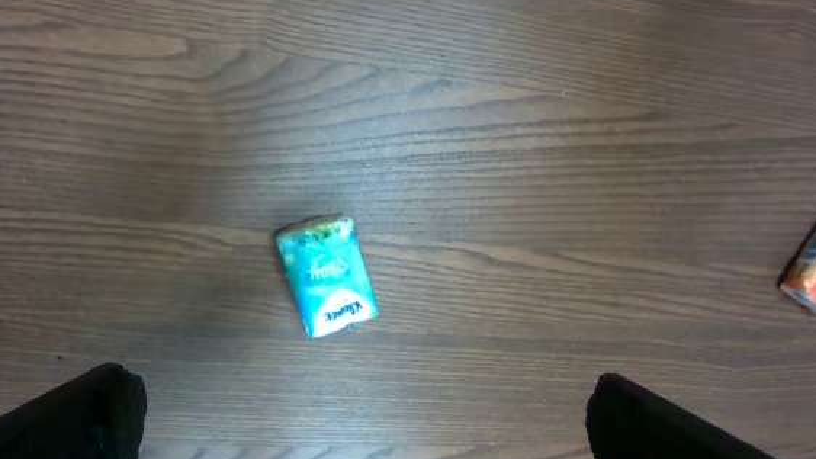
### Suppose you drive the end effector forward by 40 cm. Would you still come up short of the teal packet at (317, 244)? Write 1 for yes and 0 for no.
0

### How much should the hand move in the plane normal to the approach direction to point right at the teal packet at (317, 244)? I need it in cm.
3.0 cm to the left / 7.4 cm down

